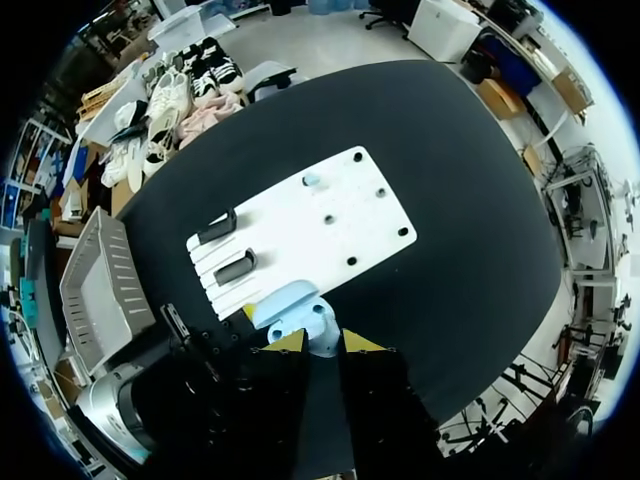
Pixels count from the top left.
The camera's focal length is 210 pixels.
- Say the depth of the board @ column 301, row 225.
A. 0.079 m
B. 0.146 m
C. 0.500 m
D. 0.270 m
- D.
- Say the depth of the point at column 204, row 193.
A. 0.497 m
B. 0.280 m
C. 0.158 m
- B.
- Say the depth of the case @ column 298, row 315.
A. 0.189 m
B. 0.133 m
- B.
- Say the depth of the point at column 417, row 275.
A. 0.127 m
B. 0.275 m
C. 0.598 m
- B.
- Say the depth of the point at column 224, row 171.
A. 0.476 m
B. 0.282 m
C. 0.801 m
- B.
- Say the depth of the point at column 439, row 139.
A. 0.038 m
B. 0.147 m
C. 0.290 m
D. 0.075 m
- C.
- In this picture, how far from the camera is the point at column 264, row 74?
A. 0.645 m
B. 1.059 m
- B.
- Depth reading at the point at column 267, row 224?
A. 0.171 m
B. 0.270 m
C. 0.426 m
- B.
